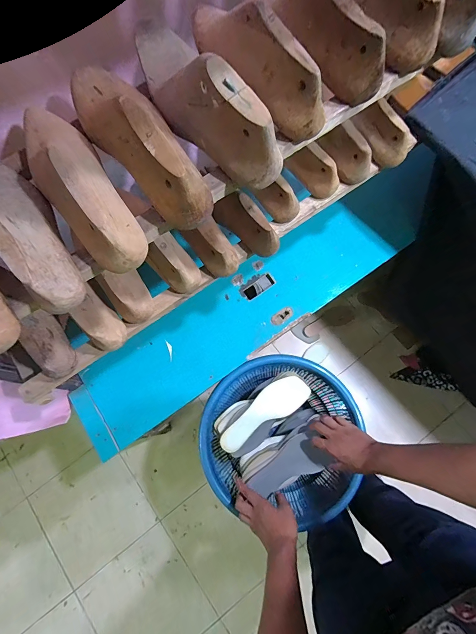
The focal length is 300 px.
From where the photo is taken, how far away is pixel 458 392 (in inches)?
48.30

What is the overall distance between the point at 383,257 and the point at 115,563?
1434mm

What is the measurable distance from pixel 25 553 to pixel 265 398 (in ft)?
3.99

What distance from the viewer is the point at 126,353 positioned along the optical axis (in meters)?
0.76

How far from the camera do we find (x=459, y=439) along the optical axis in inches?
46.97

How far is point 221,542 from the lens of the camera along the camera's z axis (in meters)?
1.17

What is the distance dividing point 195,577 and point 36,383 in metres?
1.09

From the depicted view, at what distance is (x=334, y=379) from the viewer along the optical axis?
748 mm

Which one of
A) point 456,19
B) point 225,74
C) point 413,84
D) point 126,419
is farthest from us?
point 126,419

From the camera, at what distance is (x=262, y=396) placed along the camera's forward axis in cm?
74.2

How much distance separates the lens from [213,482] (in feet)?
2.29

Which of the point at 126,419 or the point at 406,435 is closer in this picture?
the point at 126,419

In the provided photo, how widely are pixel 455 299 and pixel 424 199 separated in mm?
356

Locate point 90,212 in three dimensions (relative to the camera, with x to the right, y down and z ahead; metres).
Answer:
(-0.133, -0.094, 0.274)

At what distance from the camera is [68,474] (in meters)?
1.20

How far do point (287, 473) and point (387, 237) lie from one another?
0.68m

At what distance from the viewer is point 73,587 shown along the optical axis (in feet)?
3.76

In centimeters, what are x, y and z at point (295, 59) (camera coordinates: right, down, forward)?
(5.8, -26.1, 30.8)

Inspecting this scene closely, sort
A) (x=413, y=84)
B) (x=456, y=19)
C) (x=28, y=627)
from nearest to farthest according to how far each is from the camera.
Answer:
(x=456, y=19)
(x=413, y=84)
(x=28, y=627)

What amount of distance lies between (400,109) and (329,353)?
914 millimetres

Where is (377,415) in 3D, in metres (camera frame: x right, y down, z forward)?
(0.573, 0.406, 1.253)

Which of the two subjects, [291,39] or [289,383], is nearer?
[291,39]

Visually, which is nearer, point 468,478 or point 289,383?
point 468,478
